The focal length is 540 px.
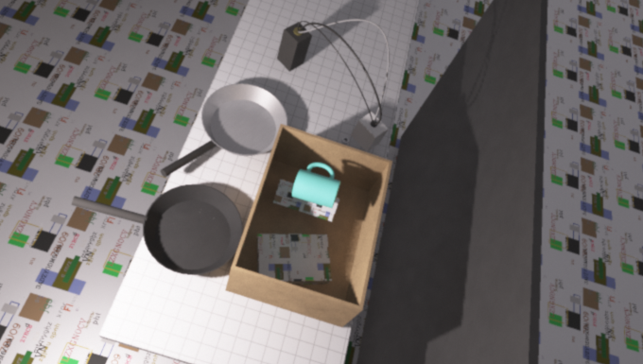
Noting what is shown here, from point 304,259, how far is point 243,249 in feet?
0.52

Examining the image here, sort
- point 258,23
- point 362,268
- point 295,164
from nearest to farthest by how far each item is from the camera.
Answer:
1. point 362,268
2. point 295,164
3. point 258,23

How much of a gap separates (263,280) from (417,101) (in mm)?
1949

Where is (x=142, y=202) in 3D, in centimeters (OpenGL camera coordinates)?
(-76.5, -8.9, -227.4)

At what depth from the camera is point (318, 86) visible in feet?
5.43

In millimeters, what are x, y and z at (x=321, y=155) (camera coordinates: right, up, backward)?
(1, 70, -1420)

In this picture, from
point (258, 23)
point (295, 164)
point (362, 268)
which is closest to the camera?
point (362, 268)

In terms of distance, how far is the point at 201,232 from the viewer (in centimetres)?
134.8

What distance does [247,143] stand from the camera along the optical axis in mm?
1498

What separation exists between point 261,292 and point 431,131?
1212 mm

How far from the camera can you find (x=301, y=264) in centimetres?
134.3

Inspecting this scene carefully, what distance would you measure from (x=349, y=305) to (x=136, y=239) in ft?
4.30

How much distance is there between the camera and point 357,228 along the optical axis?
1457mm

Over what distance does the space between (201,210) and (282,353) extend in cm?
40.9

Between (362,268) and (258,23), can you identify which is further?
(258,23)

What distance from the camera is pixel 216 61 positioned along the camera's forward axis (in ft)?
8.88

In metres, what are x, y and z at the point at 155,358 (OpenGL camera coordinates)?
(-0.623, -0.664, -2.005)

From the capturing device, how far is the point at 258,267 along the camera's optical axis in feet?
4.39

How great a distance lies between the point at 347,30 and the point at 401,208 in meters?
0.82

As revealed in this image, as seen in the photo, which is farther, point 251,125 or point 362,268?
point 251,125

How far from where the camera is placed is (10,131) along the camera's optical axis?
2.28m

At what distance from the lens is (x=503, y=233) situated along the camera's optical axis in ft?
4.18

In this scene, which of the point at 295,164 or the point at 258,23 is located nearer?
the point at 295,164
